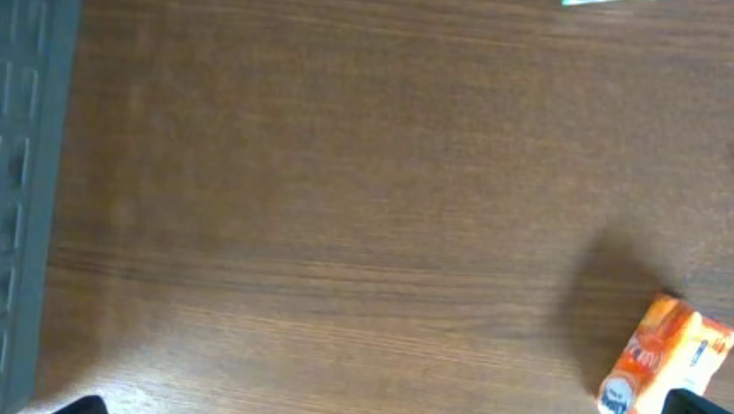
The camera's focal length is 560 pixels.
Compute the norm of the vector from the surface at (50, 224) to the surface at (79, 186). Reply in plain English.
3.0 cm
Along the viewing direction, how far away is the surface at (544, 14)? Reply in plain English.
It's 31.5 cm away.
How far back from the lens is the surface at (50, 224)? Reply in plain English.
Roughly 35.7 cm.
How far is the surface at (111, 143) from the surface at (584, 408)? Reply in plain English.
roughly 33.3 cm
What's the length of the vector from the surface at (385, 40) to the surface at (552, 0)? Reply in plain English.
I'd say 9.8 cm.
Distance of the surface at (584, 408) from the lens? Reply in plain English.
It's roughly 31.9 cm from the lens.
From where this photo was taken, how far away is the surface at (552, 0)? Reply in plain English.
Somewhere near 31.4 cm.
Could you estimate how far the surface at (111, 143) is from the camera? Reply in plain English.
About 35.4 cm.
